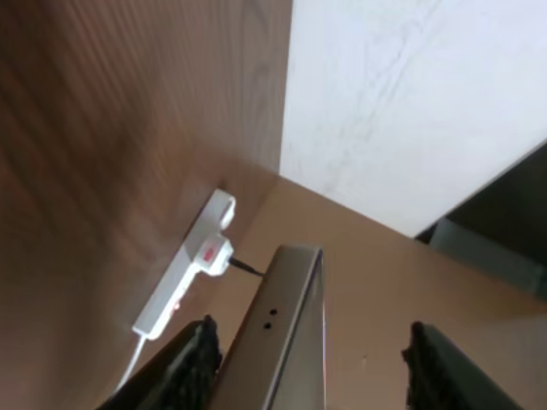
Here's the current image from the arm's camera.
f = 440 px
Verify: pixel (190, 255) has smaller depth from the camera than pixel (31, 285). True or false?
false

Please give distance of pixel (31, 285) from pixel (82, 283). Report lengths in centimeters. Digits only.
7.1

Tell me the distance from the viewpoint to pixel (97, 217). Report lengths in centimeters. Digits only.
35.5

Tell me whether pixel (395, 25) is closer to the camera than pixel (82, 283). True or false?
false

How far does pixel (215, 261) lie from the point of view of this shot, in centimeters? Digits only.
57.2

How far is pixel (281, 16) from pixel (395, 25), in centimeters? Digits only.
13.7

